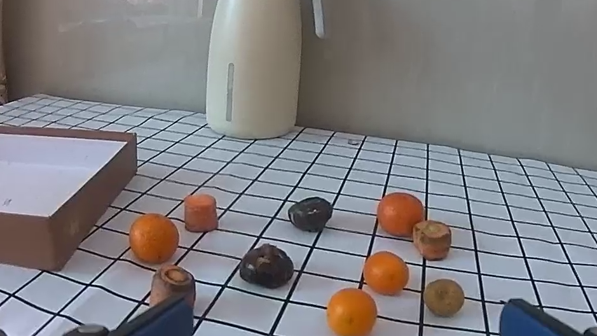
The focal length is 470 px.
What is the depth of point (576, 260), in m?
0.413
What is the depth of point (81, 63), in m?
0.765
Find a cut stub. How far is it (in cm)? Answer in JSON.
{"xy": [431, 239], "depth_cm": 38.9}
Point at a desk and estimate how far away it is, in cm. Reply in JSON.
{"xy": [582, 228], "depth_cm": 48.1}
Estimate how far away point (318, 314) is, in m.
0.311
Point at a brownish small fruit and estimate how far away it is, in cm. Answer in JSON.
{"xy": [444, 296], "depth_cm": 31.4}
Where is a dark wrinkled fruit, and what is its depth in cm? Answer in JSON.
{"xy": [266, 265], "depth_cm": 32.6}
